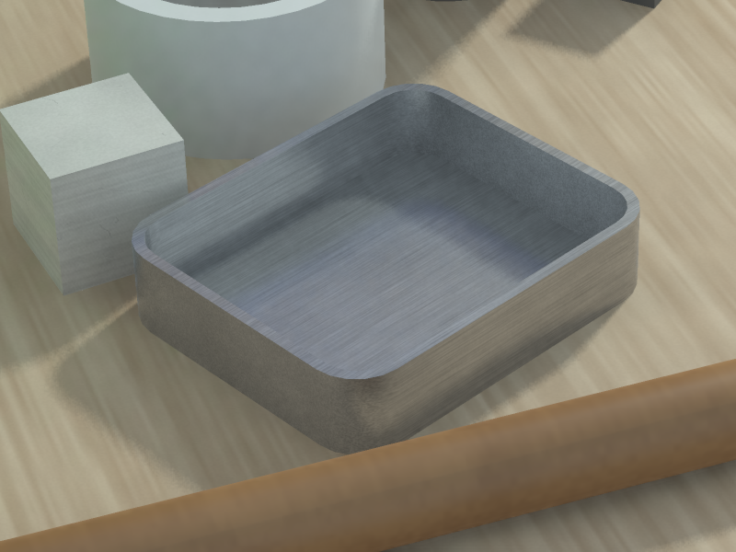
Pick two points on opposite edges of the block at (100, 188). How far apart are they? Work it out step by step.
Physical span ≈ 5.6 cm
Edge pixels: (72, 88), (125, 276)
Span in pixels = √((125 − 72)² + (276 − 88)²) = 195 px
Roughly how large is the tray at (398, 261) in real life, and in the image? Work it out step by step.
Physical span ≈ 12.2 cm
Edge pixels: (203, 367), (582, 162)
Span in pixels = √((582 − 203)² + (367 − 162)²) = 431 px
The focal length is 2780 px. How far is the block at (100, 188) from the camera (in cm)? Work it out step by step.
Distance from the camera = focal length × physical span ÷ span in pixels = 2780 × 5.6 ÷ 195 = 79.8 cm
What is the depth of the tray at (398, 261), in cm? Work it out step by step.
Distance from the camera = focal length × physical span ÷ span in pixels = 2780 × 12.2 ÷ 431 = 78.7 cm
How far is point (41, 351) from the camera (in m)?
0.758
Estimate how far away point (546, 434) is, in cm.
68.6
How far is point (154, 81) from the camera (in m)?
0.822
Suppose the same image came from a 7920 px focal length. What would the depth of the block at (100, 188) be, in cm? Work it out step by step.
Distance from the camera = focal length × physical span ÷ span in pixels = 7920 × 5.6 ÷ 195 = 227.4 cm
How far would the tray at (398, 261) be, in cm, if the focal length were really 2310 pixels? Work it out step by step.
Distance from the camera = focal length × physical span ÷ span in pixels = 2310 × 12.2 ÷ 431 = 65.4 cm
